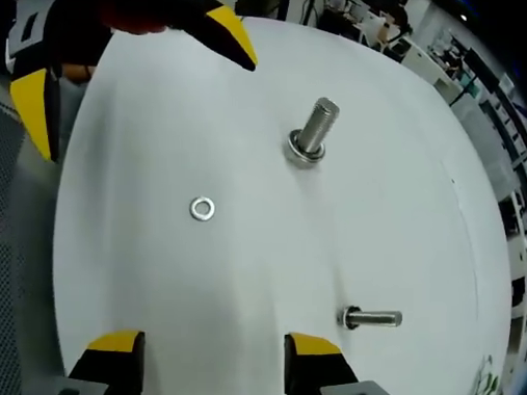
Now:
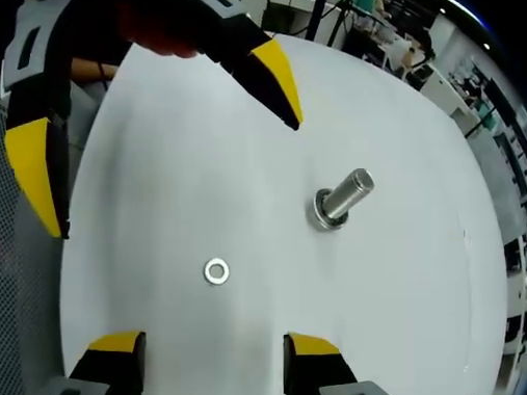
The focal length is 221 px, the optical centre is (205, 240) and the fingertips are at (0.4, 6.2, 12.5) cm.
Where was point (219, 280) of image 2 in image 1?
[205, 216]
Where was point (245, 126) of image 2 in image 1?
[216, 83]
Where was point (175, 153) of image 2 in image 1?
[155, 116]
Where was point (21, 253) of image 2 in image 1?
[16, 228]
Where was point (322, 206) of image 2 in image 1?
[297, 143]
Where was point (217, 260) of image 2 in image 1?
[202, 198]
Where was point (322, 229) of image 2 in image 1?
[301, 163]
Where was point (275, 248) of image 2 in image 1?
[257, 184]
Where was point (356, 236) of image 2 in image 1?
[335, 174]
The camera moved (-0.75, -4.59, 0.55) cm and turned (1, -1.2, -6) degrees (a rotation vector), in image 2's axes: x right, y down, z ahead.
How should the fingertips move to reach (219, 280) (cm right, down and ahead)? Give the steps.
Match in image 1: (205, 216)
Lens distortion: small
Without the rotation = (205, 216) rotated by (-1, 1.2, 6) degrees = (212, 220)
Shift in y = 220 - 280 = -60 px
Pixels from centre = 220 - 240 = -20 px
Depth = (focal length * move down - pixels from centre * move ahead) / shift = (221 * (-4.59) - (-20) * 0.55) / (-60) = (-1014.39 - (-11)) / (-60) = -1003.39 / (-60) = 16.7 cm
Right of the camera = (x - centre x) * depth / focal length = (219 - 205) * 16.7 / 221 = 1.1 cm
Down from the camera = (y - centre y) * depth / focal length = (280 - 240) * 16.7 / 221 = 3.0 cm
From the fingertips = (right, down, depth) - fingertips = (1.1, 3.0, 16.7) - (0.4, 6.2, 12.5) = (0.7, -3.2, 4.2) cm
Between the fingers? no
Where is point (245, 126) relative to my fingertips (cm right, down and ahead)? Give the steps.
Match in image 1: (216, 83)
Lens distortion: too large to triangulate
Depth by eye ≈ 20.5 cm
Right of the camera ≈ 4.2 cm
Down from the camera ≈ -11.8 cm
From the fingertips = (right, down, depth) - fingertips = (4.2, -11.8, 20.5) - (0.4, 6.2, 12.5) = (3.8, -18.0, 8.0) cm
Between the fingers? no
